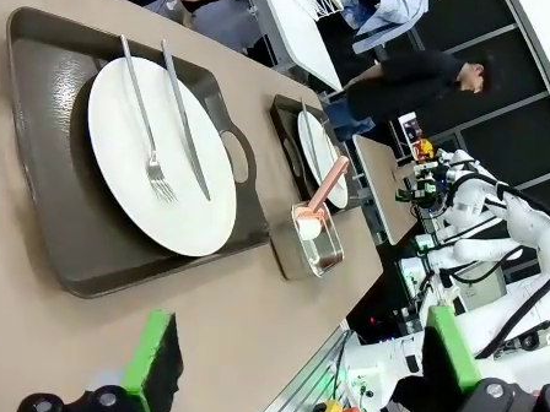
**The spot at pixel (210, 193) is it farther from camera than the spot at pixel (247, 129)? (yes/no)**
No

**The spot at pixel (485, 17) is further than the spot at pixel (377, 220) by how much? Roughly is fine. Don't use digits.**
Two hundred twenty-six centimetres

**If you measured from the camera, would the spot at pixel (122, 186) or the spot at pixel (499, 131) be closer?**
The spot at pixel (122, 186)

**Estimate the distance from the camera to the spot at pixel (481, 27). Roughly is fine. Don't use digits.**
Four hundred forty-six centimetres

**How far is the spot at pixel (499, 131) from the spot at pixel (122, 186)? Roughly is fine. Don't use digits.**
Five hundred centimetres

